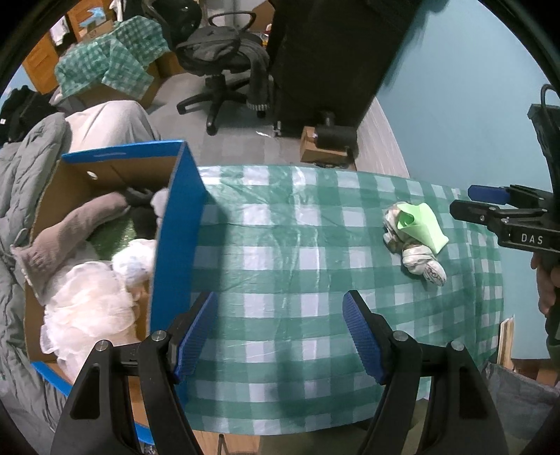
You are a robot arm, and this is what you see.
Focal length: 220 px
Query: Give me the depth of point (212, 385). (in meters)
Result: around 0.214 meters
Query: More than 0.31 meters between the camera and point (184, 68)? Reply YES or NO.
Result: YES
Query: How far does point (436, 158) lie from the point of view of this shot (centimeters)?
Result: around 51.8 centimeters
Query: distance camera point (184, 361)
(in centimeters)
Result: around 6.7 centimeters
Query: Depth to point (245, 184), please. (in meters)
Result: around 0.293 meters
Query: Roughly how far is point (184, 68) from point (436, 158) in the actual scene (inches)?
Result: around 45.4 inches
